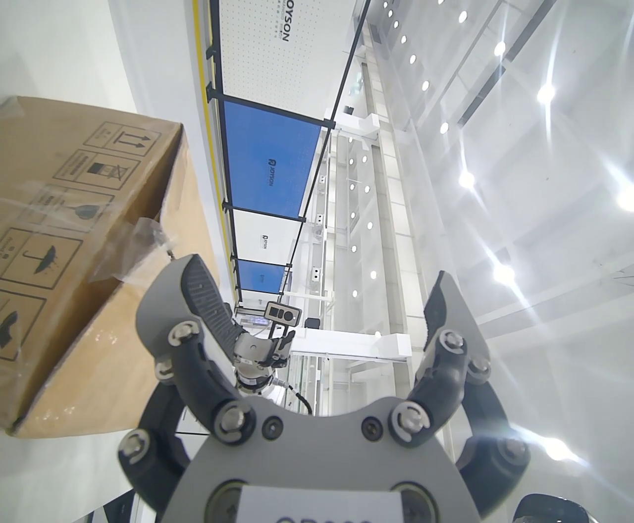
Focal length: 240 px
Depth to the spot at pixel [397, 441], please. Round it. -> approx. 6 cm
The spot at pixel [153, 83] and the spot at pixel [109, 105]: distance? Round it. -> approx. 144 cm
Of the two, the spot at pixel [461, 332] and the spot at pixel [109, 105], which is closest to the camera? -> the spot at pixel [461, 332]
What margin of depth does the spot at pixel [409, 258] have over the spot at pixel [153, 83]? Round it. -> approx. 620 cm
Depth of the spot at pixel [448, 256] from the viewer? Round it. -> approx. 669 cm
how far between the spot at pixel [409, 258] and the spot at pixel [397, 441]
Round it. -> approx. 789 cm
